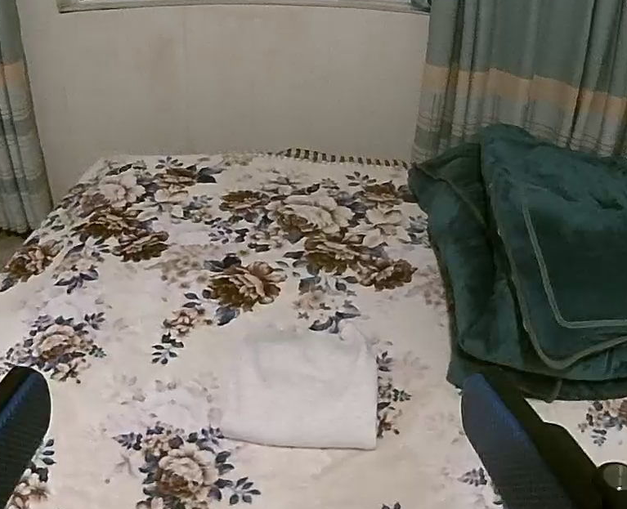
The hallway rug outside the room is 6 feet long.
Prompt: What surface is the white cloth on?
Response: A bed with a floral cover

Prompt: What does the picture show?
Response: A folded white cloth and a folded dark green blanket lie on a floral bedspread, with curtains behind and two dark gripper fingers in front.

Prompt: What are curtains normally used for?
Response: They are used to cover a window, blocking light and giving privacy.

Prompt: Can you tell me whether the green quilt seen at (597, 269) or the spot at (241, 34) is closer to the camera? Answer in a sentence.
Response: The green quilt seen at (597, 269) is the nearer one.

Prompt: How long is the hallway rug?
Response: 6 feet

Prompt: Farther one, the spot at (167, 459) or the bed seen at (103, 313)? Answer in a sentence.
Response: That would be the bed seen at (103, 313).

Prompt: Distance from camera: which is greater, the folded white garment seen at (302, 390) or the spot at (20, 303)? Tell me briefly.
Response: The spot at (20, 303), I'd say.

